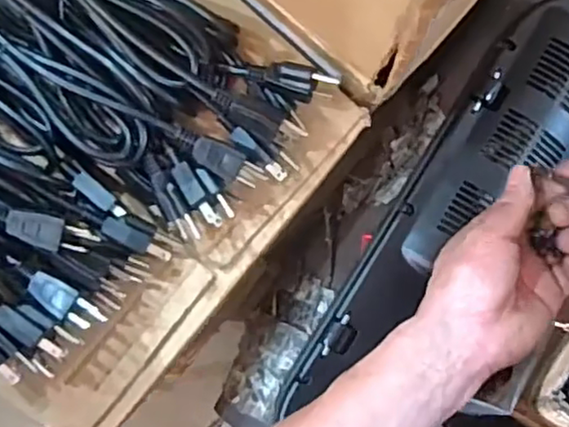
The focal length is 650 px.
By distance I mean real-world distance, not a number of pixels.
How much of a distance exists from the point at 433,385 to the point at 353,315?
122mm

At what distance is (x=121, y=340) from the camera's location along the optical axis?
518 millimetres

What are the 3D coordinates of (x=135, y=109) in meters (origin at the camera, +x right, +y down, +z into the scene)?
(-0.103, -0.072, 0.497)

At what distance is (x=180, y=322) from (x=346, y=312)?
0.419 feet

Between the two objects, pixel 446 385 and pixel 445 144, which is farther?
pixel 445 144

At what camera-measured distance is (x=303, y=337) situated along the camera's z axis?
1.838ft

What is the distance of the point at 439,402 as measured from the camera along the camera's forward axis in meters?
0.405

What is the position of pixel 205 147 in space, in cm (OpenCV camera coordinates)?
(-5.3, -4.5, 48.1)

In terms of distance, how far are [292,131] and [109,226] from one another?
150 mm

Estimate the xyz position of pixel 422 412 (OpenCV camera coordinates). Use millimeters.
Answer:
(89, 129, 403)

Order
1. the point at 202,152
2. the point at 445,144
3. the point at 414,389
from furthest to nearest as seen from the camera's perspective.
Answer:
the point at 445,144, the point at 202,152, the point at 414,389

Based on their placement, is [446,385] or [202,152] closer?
[446,385]

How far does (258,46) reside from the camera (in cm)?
51.8

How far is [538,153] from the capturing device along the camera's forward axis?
0.516m

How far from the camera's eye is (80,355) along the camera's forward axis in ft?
1.678

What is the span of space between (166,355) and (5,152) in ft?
0.599

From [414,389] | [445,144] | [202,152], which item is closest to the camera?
[414,389]

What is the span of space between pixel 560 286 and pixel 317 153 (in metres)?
0.210

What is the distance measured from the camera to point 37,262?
1.608 ft

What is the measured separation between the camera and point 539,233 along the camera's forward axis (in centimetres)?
45.3

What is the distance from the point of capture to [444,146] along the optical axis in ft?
1.739

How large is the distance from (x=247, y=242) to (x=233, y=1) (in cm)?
18.4

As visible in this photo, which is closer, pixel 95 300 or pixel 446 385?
pixel 446 385
